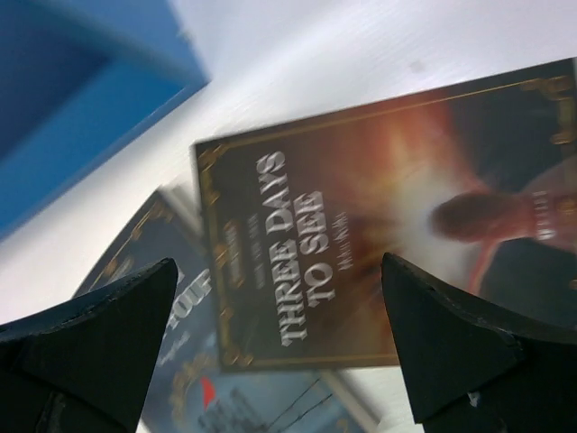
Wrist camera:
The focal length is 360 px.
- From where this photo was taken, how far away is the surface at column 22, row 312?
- 31.8 centimeters
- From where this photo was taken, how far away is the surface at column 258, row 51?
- 23.0 centimeters
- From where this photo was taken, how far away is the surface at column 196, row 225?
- 23.8 centimeters
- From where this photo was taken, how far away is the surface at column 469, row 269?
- 18.8 centimeters
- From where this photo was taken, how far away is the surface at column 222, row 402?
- 23.4 centimeters
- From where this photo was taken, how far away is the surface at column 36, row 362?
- 6.8 centimeters
